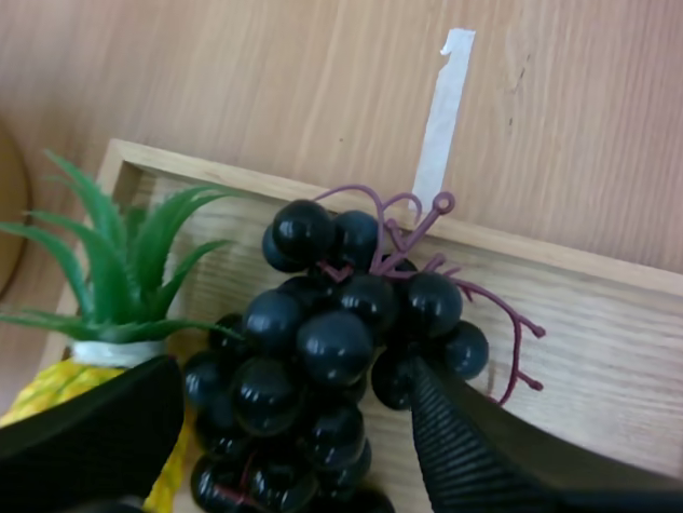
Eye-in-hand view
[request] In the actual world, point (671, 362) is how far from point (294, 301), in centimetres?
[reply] About 15.0 centimetres apart.
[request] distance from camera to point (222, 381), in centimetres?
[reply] Point (222, 381) sits about 12.8 centimetres away.
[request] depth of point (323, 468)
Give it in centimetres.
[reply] The depth is 11.7 centimetres.
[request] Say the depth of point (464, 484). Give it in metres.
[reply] Depth: 0.076 metres.
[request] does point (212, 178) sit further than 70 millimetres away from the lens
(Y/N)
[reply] Y
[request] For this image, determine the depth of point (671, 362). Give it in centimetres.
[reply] Roughly 16.0 centimetres from the viewpoint.
